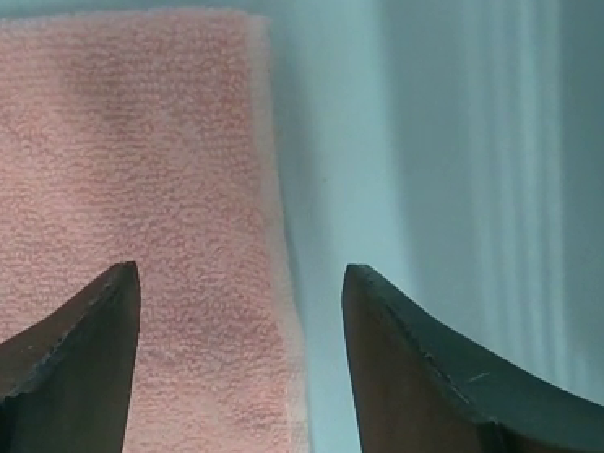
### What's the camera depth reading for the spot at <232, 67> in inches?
7.3 inches.

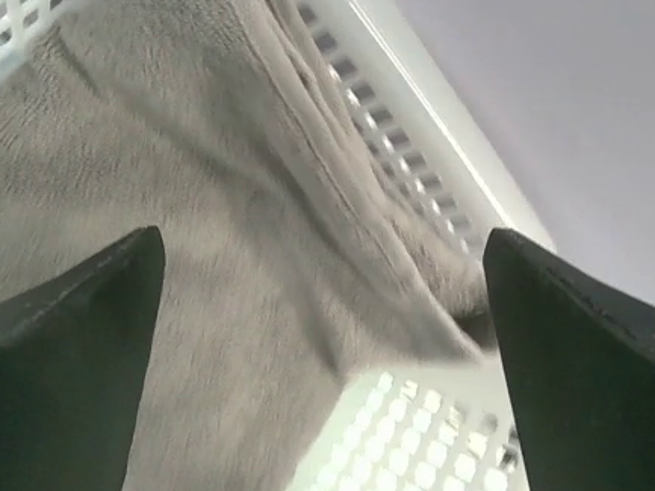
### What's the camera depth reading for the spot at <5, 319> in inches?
3.5 inches.

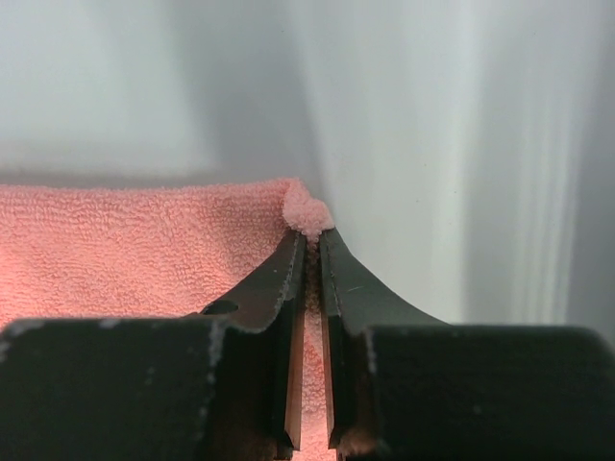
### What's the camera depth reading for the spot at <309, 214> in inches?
6.2 inches.

